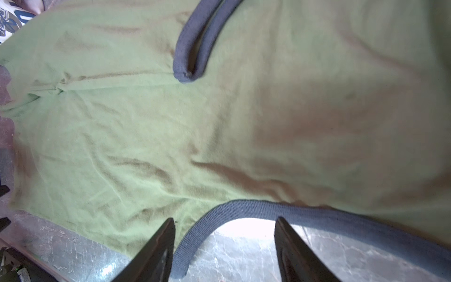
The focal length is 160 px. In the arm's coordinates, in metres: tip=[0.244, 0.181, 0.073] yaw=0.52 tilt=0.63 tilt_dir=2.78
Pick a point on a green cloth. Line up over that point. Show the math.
Green cloth: at (312, 119)
Where the gripper would land: (247, 195)
Gap right in the picture ≈ 0.054 m
Gap up in the picture ≈ 0.065 m
Picture right, in the arm's axes = (cos(yaw), sin(yaw)) = (cos(0.52), sin(0.52)) = (0.868, 0.497)
Picture up, in the arm's axes = (-sin(yaw), cos(yaw)) = (-0.497, 0.868)
Move = gap right · picture right + gap up · picture up = 0.054 · (0.868, 0.497) + 0.065 · (-0.497, 0.868) = (0.015, 0.083) m
Target = tip + move = (0.244, 0.181) + (0.015, 0.083) = (0.259, 0.264) m
Distance to move = √(0.015² + 0.083²) = 0.084 m
Already lined up (within 0.02 m)? 0.084 ≥ 0.02, so no
